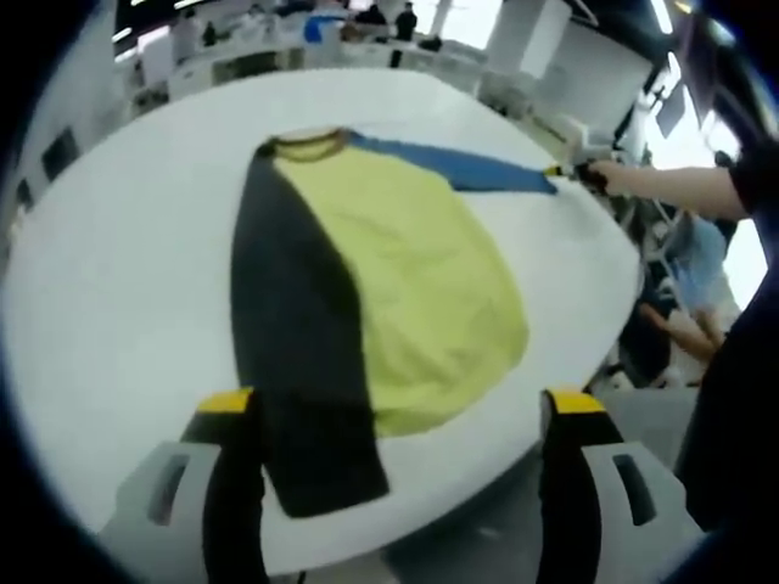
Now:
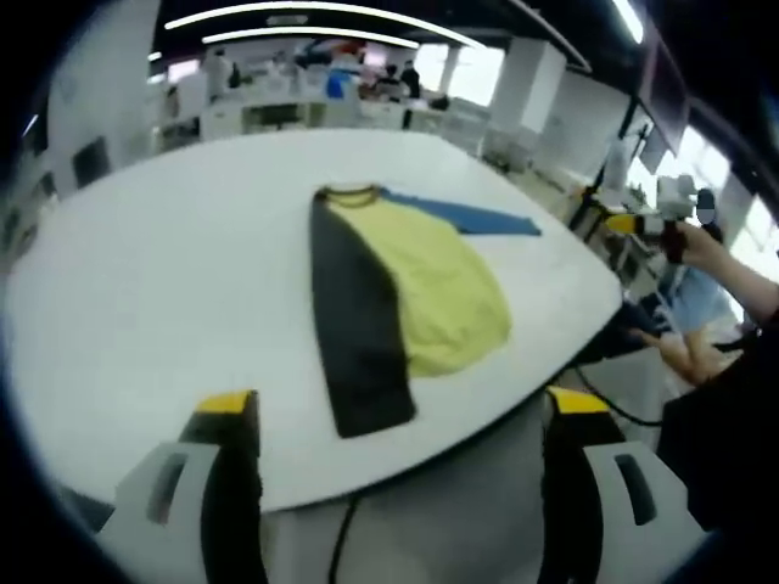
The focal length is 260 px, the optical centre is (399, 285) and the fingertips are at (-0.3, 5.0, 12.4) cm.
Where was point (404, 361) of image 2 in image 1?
[370, 418]
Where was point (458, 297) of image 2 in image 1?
[452, 292]
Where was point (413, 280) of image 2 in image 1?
[385, 268]
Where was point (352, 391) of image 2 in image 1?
[295, 457]
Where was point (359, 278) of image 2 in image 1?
[303, 275]
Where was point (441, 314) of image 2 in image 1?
[425, 330]
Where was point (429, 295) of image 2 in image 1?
[408, 295]
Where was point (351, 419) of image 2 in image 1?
[297, 495]
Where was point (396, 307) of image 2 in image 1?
[358, 326]
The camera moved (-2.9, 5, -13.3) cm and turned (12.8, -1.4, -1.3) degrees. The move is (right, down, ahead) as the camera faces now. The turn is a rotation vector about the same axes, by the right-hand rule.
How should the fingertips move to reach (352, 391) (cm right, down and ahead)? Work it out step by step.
Same point in image 1: (295, 457)
Lens distortion: too large to triangulate
Depth by eye ≈ 25.0 cm
Right of the camera ≈ -4.8 cm
Down from the camera ≈ 11.0 cm
Offset = (right, down, depth) - fingertips = (-4.8, 11.0, 25.0) - (-0.3, 5.0, 12.4) = (-4.5, 6.0, 12.6) cm
Between the fingers? no
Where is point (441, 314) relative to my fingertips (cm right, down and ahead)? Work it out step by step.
Same point in image 1: (425, 330)
Lens distortion: small
With the camera's turn undone = (425, 330) rotated by (-12.8, 1.4, 1.3) degrees = (432, 394)
Shift in y = 394 - 314 = 80 px
Pixels from centre = 394 - 285 = 109 px
Depth = (focal length * move down - pixels from centre * move ahead) / shift = (260 * 5 - 109 * (-13.3)) / 80 = (1300 - (-1449.7)) / 80 = 2749.7 / 80 = 34.4 cm
Right of the camera ≈ 5.7 cm
Down from the camera ≈ 3.9 cm
Offset = (right, down, depth) - fingertips = (5.7, 3.9, 34.4) - (-0.3, 5.0, 12.4) = (6.0, -1.1, 22.0) cm
Between the fingers? no
